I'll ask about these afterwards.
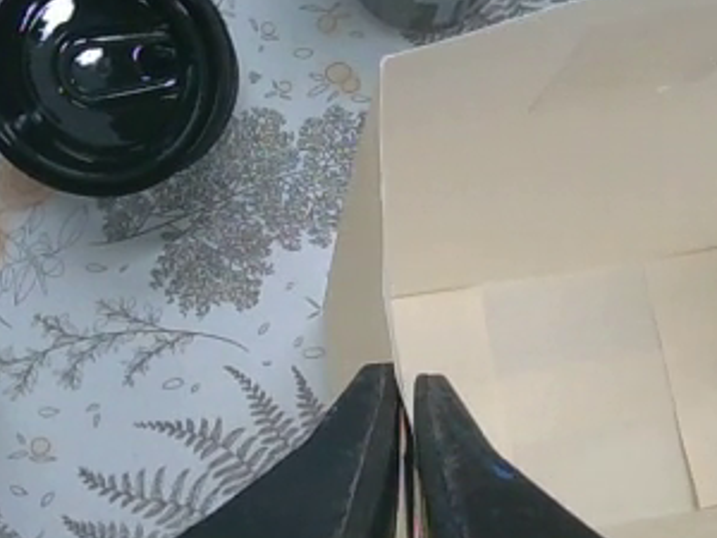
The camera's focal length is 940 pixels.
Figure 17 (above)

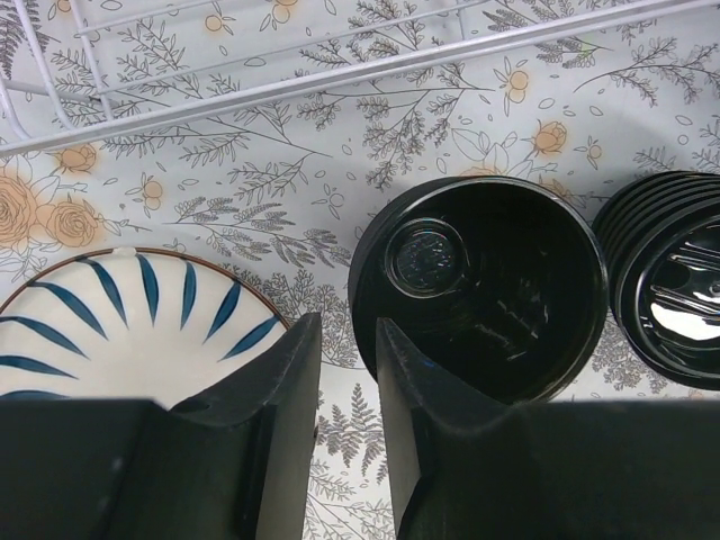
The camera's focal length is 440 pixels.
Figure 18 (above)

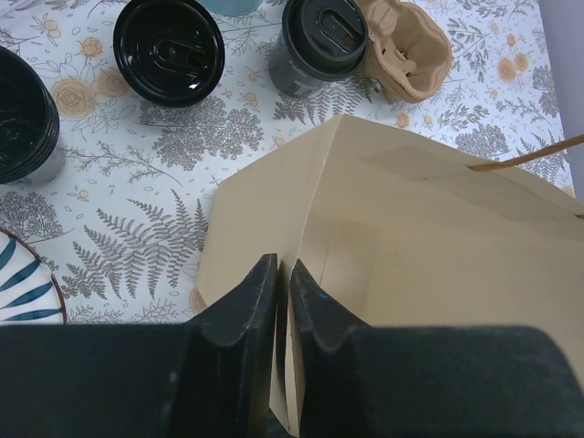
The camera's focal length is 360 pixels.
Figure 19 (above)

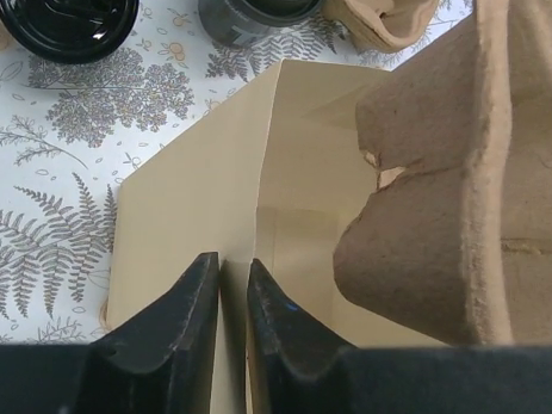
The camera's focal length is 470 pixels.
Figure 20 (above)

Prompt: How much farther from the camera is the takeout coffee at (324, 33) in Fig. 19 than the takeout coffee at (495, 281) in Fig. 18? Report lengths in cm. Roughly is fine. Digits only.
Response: 11

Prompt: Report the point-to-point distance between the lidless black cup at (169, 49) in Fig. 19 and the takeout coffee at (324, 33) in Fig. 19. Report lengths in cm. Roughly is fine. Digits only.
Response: 14

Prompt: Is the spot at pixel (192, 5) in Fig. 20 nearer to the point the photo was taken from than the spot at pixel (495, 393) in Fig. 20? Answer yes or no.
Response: No.

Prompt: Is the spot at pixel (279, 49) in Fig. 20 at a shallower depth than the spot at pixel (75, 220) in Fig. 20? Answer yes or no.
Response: No.

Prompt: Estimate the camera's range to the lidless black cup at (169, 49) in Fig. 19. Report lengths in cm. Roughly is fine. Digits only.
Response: 31

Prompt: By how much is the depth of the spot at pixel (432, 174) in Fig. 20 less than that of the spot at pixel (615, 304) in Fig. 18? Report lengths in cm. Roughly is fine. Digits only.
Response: 11

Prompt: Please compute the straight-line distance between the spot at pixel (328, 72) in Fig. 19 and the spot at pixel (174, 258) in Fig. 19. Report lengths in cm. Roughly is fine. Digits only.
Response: 24

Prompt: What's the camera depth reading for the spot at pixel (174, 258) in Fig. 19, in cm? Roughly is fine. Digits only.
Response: 37

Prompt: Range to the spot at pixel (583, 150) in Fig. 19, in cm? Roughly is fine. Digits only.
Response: 62

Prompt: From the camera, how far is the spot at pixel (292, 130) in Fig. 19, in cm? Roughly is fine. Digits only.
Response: 42

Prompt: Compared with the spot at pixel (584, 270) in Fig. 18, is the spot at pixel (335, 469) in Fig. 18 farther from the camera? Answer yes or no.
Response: Yes.

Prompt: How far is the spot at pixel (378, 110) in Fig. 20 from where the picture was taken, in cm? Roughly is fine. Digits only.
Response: 13

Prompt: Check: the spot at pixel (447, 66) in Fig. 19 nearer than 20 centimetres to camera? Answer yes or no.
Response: No.

